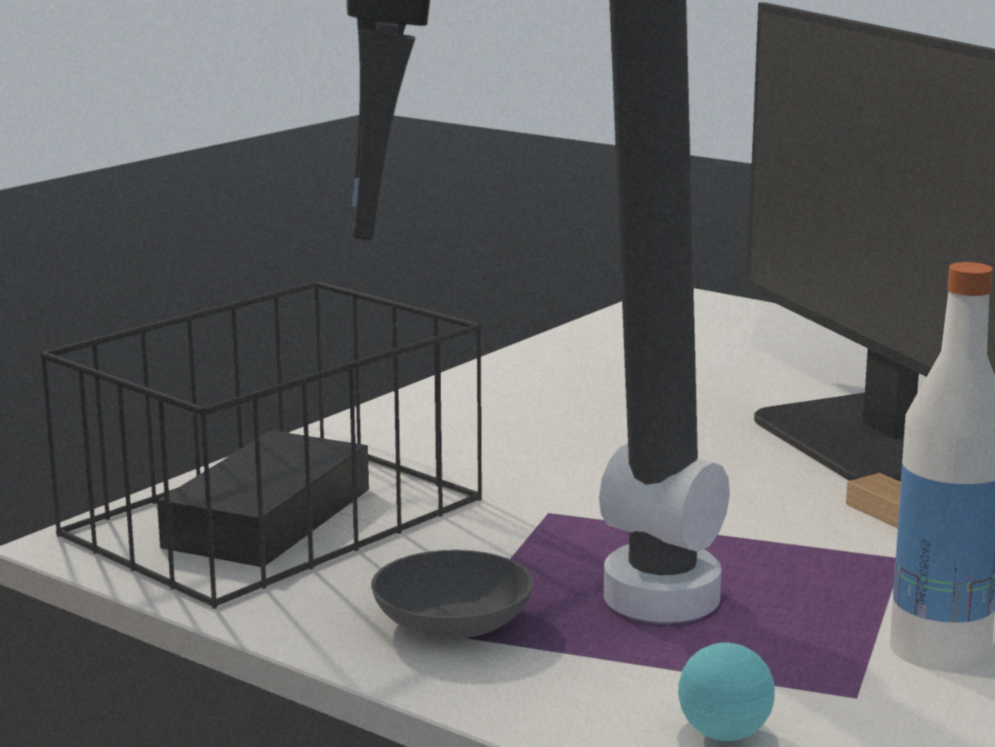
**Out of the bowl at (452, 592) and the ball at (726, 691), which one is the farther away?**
The bowl, I'd say.

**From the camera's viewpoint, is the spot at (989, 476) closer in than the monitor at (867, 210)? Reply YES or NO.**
YES

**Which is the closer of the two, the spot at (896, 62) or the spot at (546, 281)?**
The spot at (896, 62) is closer.

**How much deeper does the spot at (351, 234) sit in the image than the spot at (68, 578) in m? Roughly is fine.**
The gap is 4.1 meters.

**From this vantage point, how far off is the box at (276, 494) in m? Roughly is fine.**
Its depth is about 1.6 meters.

